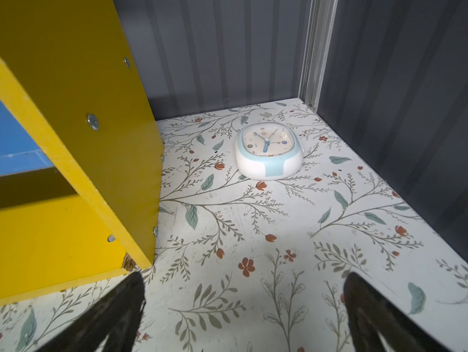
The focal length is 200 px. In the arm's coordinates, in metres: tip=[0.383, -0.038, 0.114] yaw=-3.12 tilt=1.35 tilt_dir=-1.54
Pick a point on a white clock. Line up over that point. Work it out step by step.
White clock: pixel (267, 154)
Spot straight below the gripper: (246, 342)
Error right in the picture ≈ 0.033 m
Error up in the picture ≈ 0.186 m
Picture right, in the arm's axes = (cos(yaw), sin(yaw)) = (cos(-3.12), sin(-3.12)) = (-1.000, -0.022)
Picture up, in the arm's axes = (-sin(yaw), cos(yaw)) = (0.022, -1.000)
Move = error right × picture right + error up × picture up = 0.033 × (-1.000, -0.022) + 0.186 × (0.022, -1.000) = (-0.029, -0.187) m
New position = tip + move = (0.383, -0.038) + (-0.029, -0.187) = (0.354, -0.225) m
Length of the move = √((-0.029)² + (-0.187)²) = 0.189 m
Lined up to begin with (within 0.02 m)? 0.189 ≥ 0.02, so no
